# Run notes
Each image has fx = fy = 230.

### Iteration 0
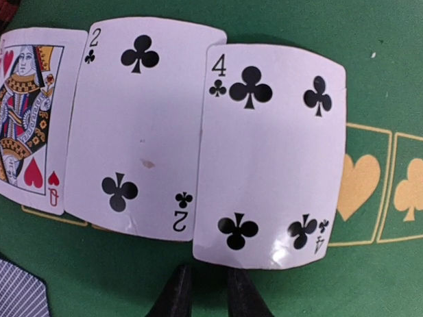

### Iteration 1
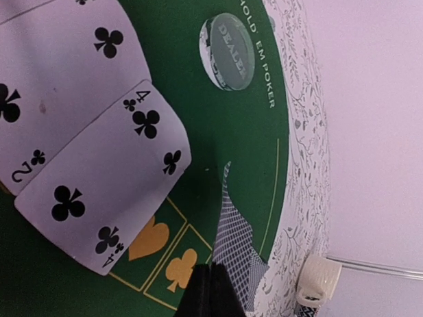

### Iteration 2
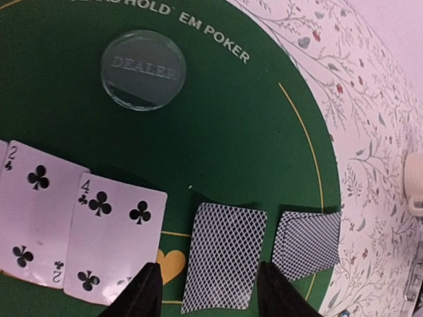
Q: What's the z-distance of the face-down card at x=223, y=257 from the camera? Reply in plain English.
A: The camera sees the face-down card at x=223, y=257 at a depth of 16.3 centimetres.
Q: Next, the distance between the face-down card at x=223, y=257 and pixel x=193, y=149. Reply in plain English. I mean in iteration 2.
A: The estimated distance from pixel x=193, y=149 to the face-down card at x=223, y=257 is 8.3 centimetres.
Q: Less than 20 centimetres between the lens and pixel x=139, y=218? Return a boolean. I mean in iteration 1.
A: true
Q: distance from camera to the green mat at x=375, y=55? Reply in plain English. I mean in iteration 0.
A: The estimated depth of the green mat at x=375, y=55 from the camera is 8.3 centimetres.
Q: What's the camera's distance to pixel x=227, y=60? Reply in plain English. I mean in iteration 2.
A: The image puts pixel x=227, y=60 at a depth of 18.4 centimetres.
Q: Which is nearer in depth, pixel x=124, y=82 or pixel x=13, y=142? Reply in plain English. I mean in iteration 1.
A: Checking pixel x=124, y=82 against pixel x=13, y=142, the one with less depth is pixel x=13, y=142.
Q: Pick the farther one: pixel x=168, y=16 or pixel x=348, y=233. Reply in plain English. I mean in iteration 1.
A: In terms of distance to the camera, between pixel x=168, y=16 and pixel x=348, y=233 the larger belongs to pixel x=348, y=233.
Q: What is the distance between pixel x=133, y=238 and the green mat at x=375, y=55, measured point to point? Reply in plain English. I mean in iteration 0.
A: The segment joining pixel x=133, y=238 and the green mat at x=375, y=55 has a length of 13.7 centimetres.
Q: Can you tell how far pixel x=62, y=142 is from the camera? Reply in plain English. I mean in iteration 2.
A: Seen from the camera, pixel x=62, y=142 lies at a depth of 12.7 centimetres.
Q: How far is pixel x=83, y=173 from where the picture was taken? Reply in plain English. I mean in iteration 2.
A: The scene depth at pixel x=83, y=173 is 12.8 centimetres.
